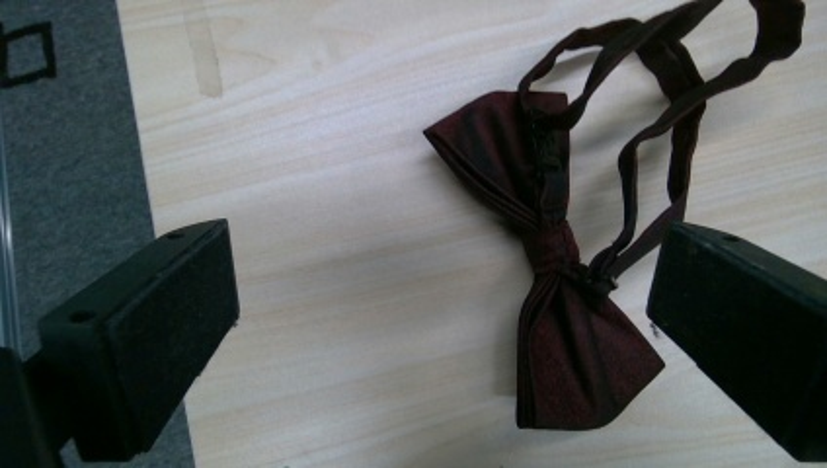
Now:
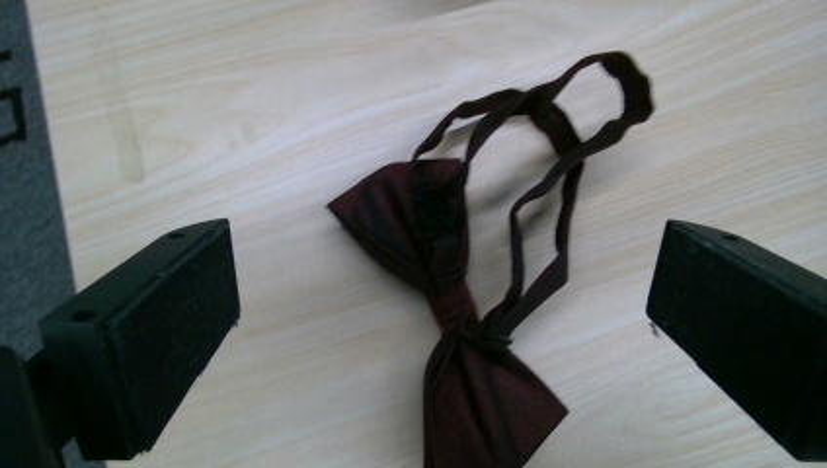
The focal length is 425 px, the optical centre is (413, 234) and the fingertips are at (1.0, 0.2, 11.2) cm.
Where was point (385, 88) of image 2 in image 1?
[484, 13]
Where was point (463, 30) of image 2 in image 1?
out of view
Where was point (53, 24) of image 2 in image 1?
out of view
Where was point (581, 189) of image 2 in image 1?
[700, 132]
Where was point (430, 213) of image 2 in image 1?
[539, 145]
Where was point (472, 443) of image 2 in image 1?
[570, 388]
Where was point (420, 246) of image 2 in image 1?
[524, 181]
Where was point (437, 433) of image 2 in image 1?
[537, 374]
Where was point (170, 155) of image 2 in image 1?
[250, 70]
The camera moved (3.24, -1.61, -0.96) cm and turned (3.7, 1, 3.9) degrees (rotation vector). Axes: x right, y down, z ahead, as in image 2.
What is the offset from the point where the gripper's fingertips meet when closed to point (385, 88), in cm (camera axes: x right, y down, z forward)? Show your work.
Same point in image 1: (484, 13)
Lens distortion: small
Corrected for the turn = (484, 13) rotated by (-3.7, -1, -3.9) degrees = (461, 43)
Parallax in x = 461 - 385 = 76 px
Pixels from centre = 461 - 413 = 48 px
Depth = (focal length * move right - pixels from centre * move ahead) / parallax = (425 * 3.24 - 48 * (-0.96)) / 76 = (1377 - (-46.08)) / 76 = 1423.08 / 76 = 18.7 cm
Right of the camera = (x - centre x) * depth / focal length = (385 - 413) * 18.7 / 425 = -1.2 cm
Down from the camera = (y - centre y) * depth / focal length = (88 - 234) * 18.7 / 425 = -6.4 cm
Offset = (right, down, depth) - fingertips = (-1.2, -6.4, 18.7) - (1.0, 0.2, 11.2) = (-2.2, -6.6, 7.5) cm
Would closing now pinch that exact spot? no
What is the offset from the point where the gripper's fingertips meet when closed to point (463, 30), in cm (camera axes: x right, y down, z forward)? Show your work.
Same point in image 1: out of view, so can't triangulate
Depth by eye: about 19.5 cm
Right of the camera = (x - centre x) * depth / focal length = (463 - 413) * 19.5 / 425 = 2.3 cm
Down from the camera = (y - centre y) * depth / focal length = (30 - 234) * 19.5 / 425 = -9.4 cm
Offset = (right, down, depth) - fingertips = (2.3, -9.4, 19.5) - (1.0, 0.2, 11.2) = (1.3, -9.6, 8.3) cm
Would closing now pinch that exact spot? no
